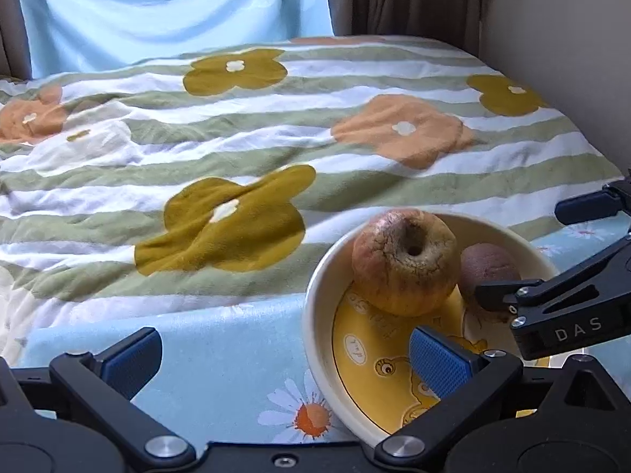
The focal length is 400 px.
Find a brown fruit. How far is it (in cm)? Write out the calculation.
Position in the image: (406, 251)
Endpoints: (405, 209), (405, 315)
Apparent size = 315 − 209 = 106 px
True size ≈ 6.7 cm
Depth = focal length × true size ÷ apparent size = 400 × 6.7 ÷ 106 = 25.3 cm
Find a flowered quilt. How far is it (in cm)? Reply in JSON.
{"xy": [197, 181], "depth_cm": 69.3}
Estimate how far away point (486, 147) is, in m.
0.71
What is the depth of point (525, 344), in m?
0.15
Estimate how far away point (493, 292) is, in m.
0.20
